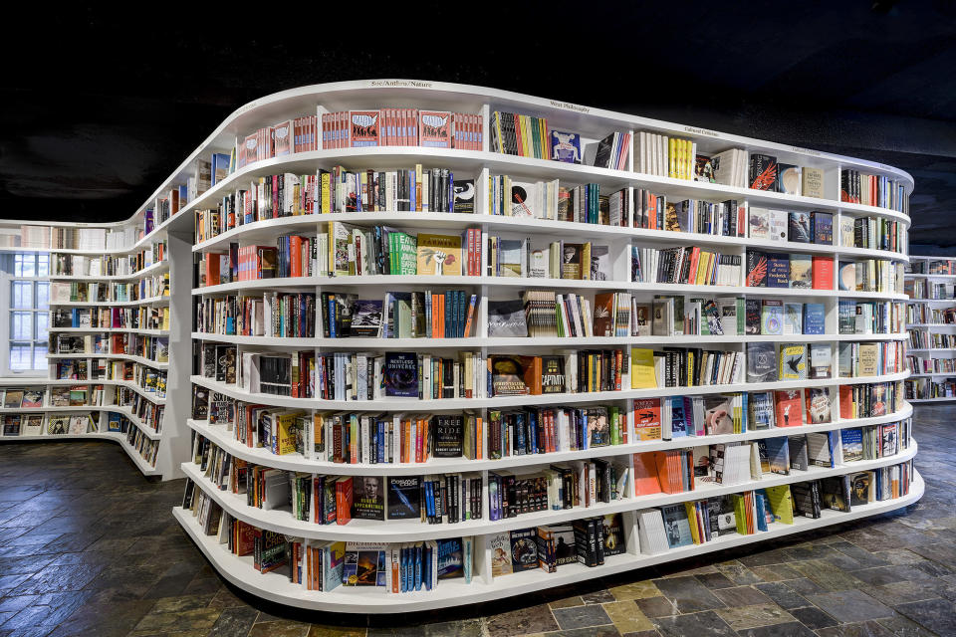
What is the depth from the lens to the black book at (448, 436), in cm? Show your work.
Opposite edges: (447, 414), (447, 457)
Real size across the view ≈ 23.6 cm
Size in pixels = 457 − 414 = 43 px
Focal length ≈ 460 px
Depth = focal length × real size / size in pixels = 460 × 23.6 / 43 = 252.5 cm
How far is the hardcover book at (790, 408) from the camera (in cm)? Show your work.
Opposite edges: (789, 389), (789, 426)
Real size across the view ≈ 26.7 cm
Size in pixels = 426 − 389 = 37 px
Depth = focal length × real size / size in pixels = 460 × 26.7 / 37 = 331.9 cm
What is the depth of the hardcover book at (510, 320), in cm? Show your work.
Opposite edges: (487, 318), (526, 318)
Real size across the view ≈ 21.6 cm
Size in pixels = 526 − 487 = 39 px
Depth = focal length × real size / size in pixels = 460 × 21.6 / 39 = 254.8 cm
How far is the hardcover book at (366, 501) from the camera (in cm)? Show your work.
Opposite edges: (368, 476), (368, 519)
Real size across the view ≈ 23.5 cm
Size in pixels = 519 − 476 = 43 px
Depth = focal length × real size / size in pixels = 460 × 23.5 / 43 = 251.4 cm
